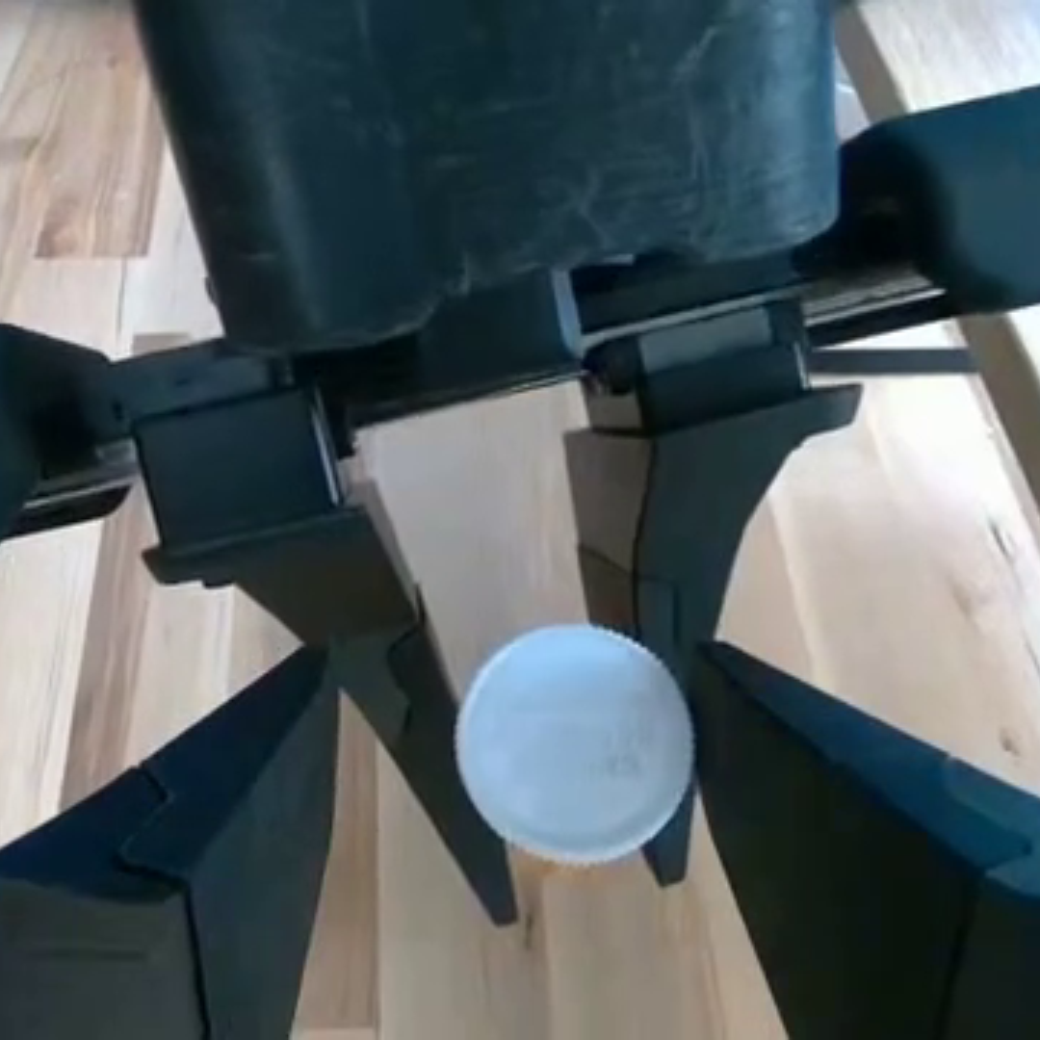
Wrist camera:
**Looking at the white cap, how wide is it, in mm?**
about 26mm

